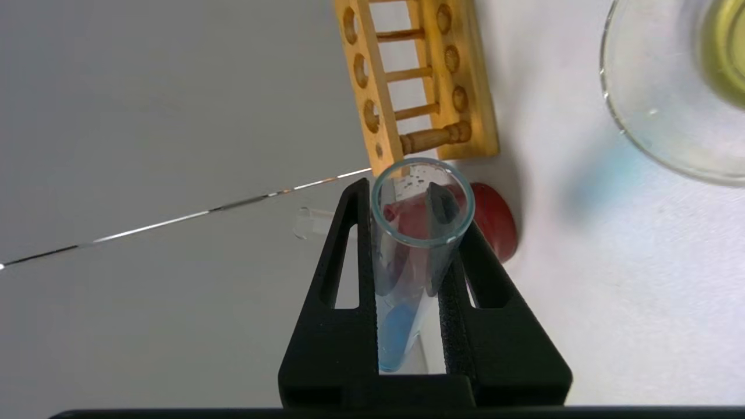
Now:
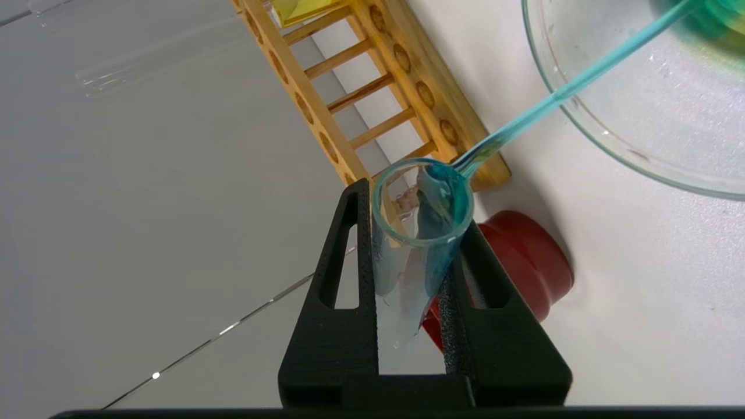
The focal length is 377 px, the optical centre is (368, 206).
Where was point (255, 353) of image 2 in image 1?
[186, 254]
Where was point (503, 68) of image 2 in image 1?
[536, 58]
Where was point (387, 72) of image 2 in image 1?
[420, 27]
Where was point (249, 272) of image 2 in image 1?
[205, 174]
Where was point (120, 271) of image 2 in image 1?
[60, 128]
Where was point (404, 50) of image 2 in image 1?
[449, 12]
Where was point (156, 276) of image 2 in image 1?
[101, 146]
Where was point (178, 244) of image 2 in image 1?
[136, 121]
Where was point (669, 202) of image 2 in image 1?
[624, 197]
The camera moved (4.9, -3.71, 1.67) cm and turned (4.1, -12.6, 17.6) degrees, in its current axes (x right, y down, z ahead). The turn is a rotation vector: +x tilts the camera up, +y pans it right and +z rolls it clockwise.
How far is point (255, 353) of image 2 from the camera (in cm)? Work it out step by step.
Same point in image 1: (186, 254)
Lens distortion: small
Corrected for the turn = (186, 254) rotated by (-4.1, 12.6, -17.6) degrees = (302, 315)
Disparity in x = 302 - 255 = 47 px
Pixels from centre = 302 - 368 = -66 px
Depth = (focal length * move right - pixels from centre * move ahead) / disparity = (377 * 4.9 - (-66) * 1.67) / 47 = (1847.3 - (-110.22)) / 47 = 1957.52 / 47 = 41.6 cm
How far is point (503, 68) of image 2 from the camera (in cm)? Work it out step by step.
Same point in image 1: (536, 58)
Lens distortion: small
Corrected for the turn = (536, 58) rotated by (-4.1, 12.6, -17.6) degrees = (582, 13)
Disparity in x = 582 - 503 = 79 px
Pixels from centre = 582 - 368 = 214 px
Depth = (focal length * move right - pixels from centre * move ahead) / disparity = (377 * 4.9 - 214 * 1.67) / 79 = (1847.3 - 357.38) / 79 = 1489.92 / 79 = 18.9 cm
